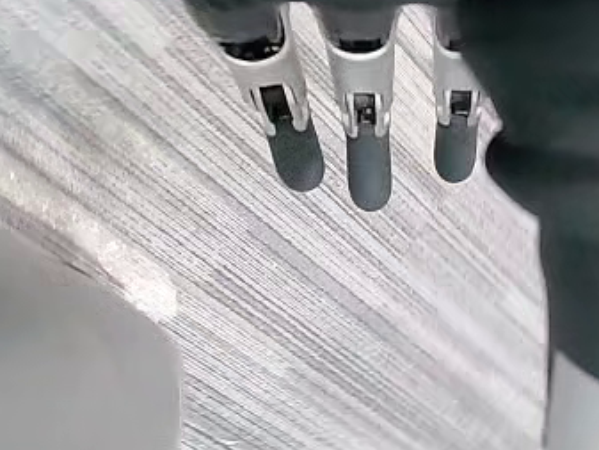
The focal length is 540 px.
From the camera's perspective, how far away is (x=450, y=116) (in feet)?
0.529

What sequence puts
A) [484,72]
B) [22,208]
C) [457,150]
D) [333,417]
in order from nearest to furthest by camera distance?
[484,72]
[457,150]
[22,208]
[333,417]

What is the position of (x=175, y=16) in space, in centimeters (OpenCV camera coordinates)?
(-10.4, -18.0, 51.6)

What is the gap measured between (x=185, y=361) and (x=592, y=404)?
46.3cm

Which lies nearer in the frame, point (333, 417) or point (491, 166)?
point (491, 166)

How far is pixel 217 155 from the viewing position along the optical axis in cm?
52.4

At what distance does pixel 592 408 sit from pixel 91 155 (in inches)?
18.43

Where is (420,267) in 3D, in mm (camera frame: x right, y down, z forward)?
(140, 49, 607)

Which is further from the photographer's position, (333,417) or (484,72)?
(333,417)

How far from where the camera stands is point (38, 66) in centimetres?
47.7

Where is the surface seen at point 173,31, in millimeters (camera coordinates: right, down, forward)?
(-105, -167, 515)

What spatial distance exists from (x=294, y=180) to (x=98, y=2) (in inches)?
15.00

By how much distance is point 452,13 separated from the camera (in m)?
0.072

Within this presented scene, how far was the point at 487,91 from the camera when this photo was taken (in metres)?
0.069

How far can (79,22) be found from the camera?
48.9 centimetres

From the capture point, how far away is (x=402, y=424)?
58.8 cm

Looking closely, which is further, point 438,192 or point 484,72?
point 438,192

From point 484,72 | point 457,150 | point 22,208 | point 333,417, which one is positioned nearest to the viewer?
point 484,72

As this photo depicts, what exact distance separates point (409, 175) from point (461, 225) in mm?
92

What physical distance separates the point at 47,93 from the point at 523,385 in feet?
1.976

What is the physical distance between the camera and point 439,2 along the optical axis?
0.075 metres

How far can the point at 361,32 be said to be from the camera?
0.414 feet
